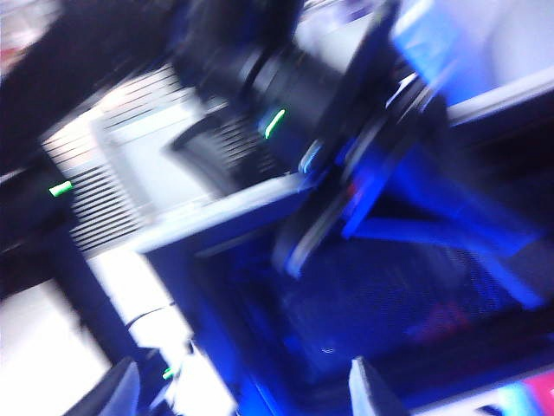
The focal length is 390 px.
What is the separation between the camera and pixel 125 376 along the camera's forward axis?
8.5 centimetres

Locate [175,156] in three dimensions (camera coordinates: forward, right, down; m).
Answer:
(1.310, -0.355, -0.168)

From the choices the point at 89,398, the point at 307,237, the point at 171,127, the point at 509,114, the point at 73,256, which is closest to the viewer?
the point at 89,398

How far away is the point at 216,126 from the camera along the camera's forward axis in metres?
1.413

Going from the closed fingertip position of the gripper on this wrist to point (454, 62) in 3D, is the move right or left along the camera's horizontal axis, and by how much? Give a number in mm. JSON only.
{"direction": "right", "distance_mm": 69}

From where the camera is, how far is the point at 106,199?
3.021 metres

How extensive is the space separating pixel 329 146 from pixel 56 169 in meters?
0.329

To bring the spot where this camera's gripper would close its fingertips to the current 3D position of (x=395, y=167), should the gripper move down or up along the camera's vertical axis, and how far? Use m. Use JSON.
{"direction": "up", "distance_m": 0.054}

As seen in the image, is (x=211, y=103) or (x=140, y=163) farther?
(x=140, y=163)

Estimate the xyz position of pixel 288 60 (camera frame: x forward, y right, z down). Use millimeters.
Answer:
(200, 3, -74)

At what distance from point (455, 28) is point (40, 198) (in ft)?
1.285

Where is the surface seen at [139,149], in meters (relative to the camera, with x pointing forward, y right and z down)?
(2.987, -1.076, -0.434)

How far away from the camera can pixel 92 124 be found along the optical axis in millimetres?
2915

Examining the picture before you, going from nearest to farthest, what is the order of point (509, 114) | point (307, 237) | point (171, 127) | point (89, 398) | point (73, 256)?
point (89, 398) < point (307, 237) < point (509, 114) < point (73, 256) < point (171, 127)

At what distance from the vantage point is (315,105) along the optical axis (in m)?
0.189

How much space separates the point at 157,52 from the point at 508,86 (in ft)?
0.697

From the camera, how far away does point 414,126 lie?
0.185 metres

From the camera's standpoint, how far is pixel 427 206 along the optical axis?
0.194 meters

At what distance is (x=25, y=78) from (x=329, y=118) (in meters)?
0.212

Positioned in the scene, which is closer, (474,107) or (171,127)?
(474,107)

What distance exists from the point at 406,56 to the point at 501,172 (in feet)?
0.479

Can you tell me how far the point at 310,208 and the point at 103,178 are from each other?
3.128 meters

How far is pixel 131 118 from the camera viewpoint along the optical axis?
2940mm

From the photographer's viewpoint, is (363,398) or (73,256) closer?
(363,398)

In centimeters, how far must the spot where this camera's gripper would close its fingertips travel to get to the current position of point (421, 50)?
11.7

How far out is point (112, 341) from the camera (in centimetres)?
43.6

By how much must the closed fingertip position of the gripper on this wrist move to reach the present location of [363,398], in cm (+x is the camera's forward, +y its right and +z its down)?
(-1.2, 2.6, 0.3)
